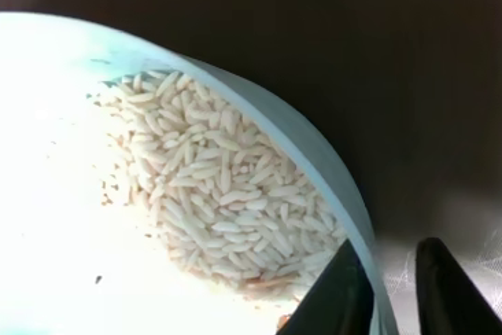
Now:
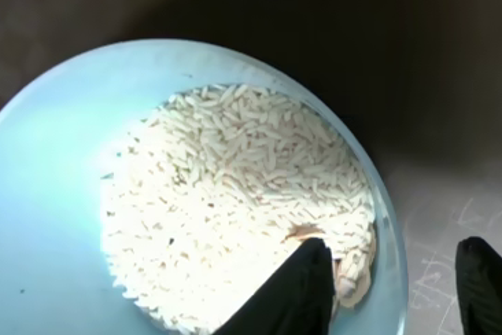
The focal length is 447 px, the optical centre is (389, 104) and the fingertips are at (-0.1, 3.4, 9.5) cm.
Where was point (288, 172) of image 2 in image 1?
[248, 195]
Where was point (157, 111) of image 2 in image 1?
[74, 107]
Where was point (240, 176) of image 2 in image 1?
[184, 198]
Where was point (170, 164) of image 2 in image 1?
[96, 177]
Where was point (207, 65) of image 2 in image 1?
[124, 51]
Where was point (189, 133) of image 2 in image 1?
[118, 138]
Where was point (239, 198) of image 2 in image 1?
[182, 228]
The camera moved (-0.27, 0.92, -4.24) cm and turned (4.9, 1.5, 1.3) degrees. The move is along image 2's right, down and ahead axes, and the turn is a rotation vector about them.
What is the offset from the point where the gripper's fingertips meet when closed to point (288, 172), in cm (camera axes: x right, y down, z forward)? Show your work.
Same point in image 1: (248, 195)
Lens distortion: small
Without the rotation = (248, 195) rotated by (-4.9, -1.5, -1.3) degrees = (234, 240)
Shift in y = 240 − 172 = 68 px
Pixels from centre = 240 − 104 = 136 px
Depth = (focal length × move down − pixels from centre × move ahead) ÷ shift = (447 × 0.92 − 136 × (-4.24)) ÷ 68 = (411.24 − (-576.64)) ÷ 68 = 987.88 ÷ 68 = 14.5 cm
Right of the camera = (x − centre x) × depth ÷ focal length = (288 − 389) × 14.5 ÷ 447 = -3.3 cm
Down from the camera = (y − centre y) × depth ÷ focal length = (172 − 104) × 14.5 ÷ 447 = 2.2 cm
From the fingertips = (right, down, depth) − fingertips = (-3.3, 2.2, 14.5) − (-0.1, 3.4, 9.5) = (-3.2, -1.2, 5.0) cm
Would closing now pinch that exact spot? no
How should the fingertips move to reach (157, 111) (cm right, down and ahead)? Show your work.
Same point in image 1: (74, 107)
Lens distortion: small
Without the rotation = (74, 107) rotated by (-4.9, -1.5, -1.3) degrees = (55, 153)
Shift in x = 55 − 157 = -102 px
Pixels from centre = 55 − 389 = -334 px
Depth = (focal length × move right − pixels from centre × move ahead) ÷ shift = (447 × (-0.27) − (-334) × (-4.24)) ÷ (-102) = (-120.69 − 1416.16) ÷ (-102) = -1536.85 ÷ (-102) = 15.1 cm
Right of the camera = (x − centre x) × depth ÷ focal length = (157 − 389) × 15.1 ÷ 447 = -7.8 cm
Down from the camera = (y − centre y) × depth ÷ focal length = (111 − 104) × 15.1 ÷ 447 = 0.2 cm
From the fingertips = (right, down, depth) − fingertips = (-7.8, 0.2, 15.1) − (-0.1, 3.4, 9.5) = (-7.7, -3.2, 5.6) cm
Would closing now pinch that exact spot? no
